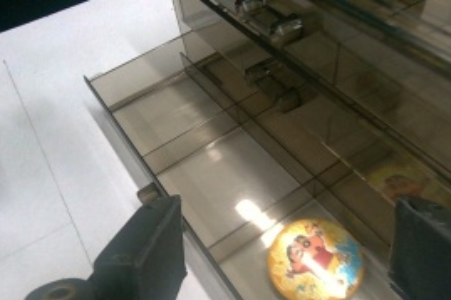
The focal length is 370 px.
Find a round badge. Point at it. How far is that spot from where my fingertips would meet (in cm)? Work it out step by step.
Where the fingertips would meet: pixel (284, 222), depth ≈ 11.2 cm
Round badge: pixel (317, 272), depth ≈ 16.7 cm
Ahead = object depth - fingertip depth = 16.7 - 11.2 = 5.5 cm
Right of the fingertips ≈ 1.9 cm
Down from the fingertips ≈ 2.6 cm
Total distance = √(ahead² + right² + down²) = √(5.5² + 1.9² + 2.6²) = 6.4 cm
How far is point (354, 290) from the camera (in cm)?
16.2
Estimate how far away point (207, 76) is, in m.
0.254
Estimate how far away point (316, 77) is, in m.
0.146
